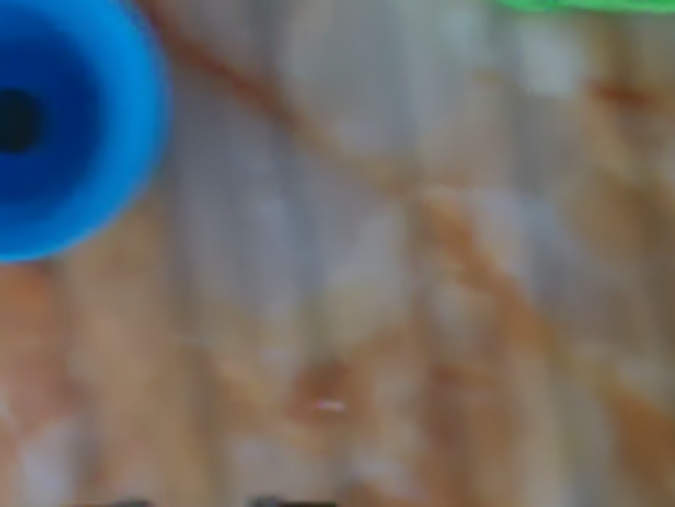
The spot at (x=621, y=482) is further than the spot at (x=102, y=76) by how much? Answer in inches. about 3.2 inches
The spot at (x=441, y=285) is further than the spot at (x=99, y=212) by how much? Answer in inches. about 4.5 inches
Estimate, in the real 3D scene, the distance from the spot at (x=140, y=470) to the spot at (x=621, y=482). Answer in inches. about 6.4 inches
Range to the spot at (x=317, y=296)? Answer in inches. about 16.8 inches
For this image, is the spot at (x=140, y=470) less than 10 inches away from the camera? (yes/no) no
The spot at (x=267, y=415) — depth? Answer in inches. about 16.8 inches
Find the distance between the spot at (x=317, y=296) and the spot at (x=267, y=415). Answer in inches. about 1.6 inches
